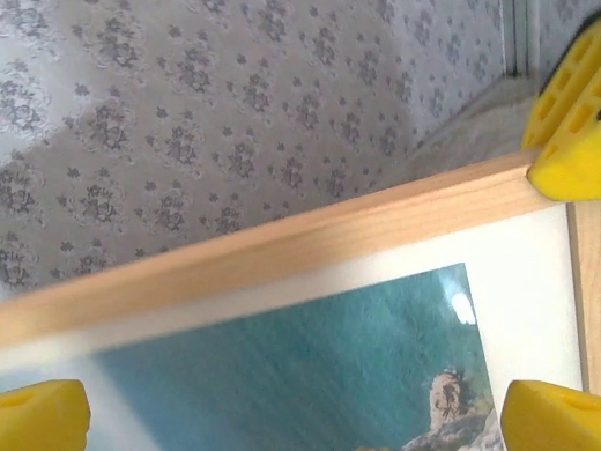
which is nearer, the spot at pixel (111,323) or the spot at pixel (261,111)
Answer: The spot at pixel (111,323)
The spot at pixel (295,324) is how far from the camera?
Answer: About 0.218m
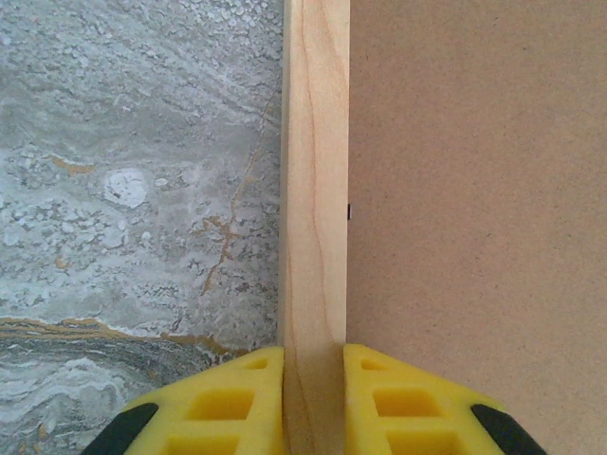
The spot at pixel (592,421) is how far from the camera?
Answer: About 0.118m
